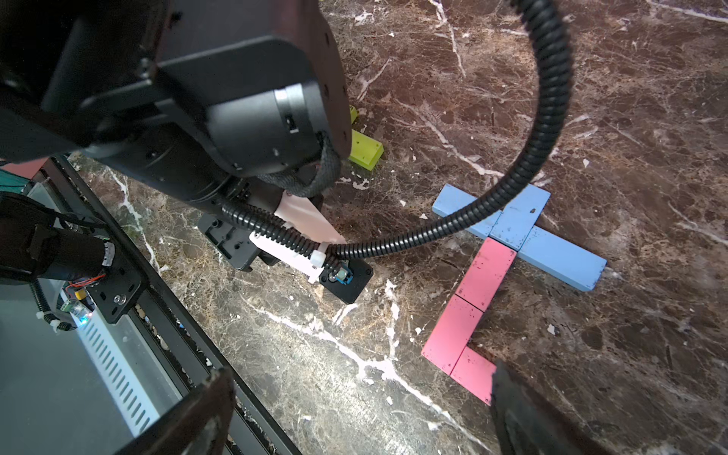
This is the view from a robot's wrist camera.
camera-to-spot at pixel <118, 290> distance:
14.1 inches
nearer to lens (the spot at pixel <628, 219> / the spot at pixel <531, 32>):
the spot at pixel <531, 32>
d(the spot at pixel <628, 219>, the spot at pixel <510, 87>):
6.9 inches
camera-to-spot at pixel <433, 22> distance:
13.8 inches
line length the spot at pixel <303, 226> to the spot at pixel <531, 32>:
6.2 inches
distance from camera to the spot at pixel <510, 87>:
11.6 inches
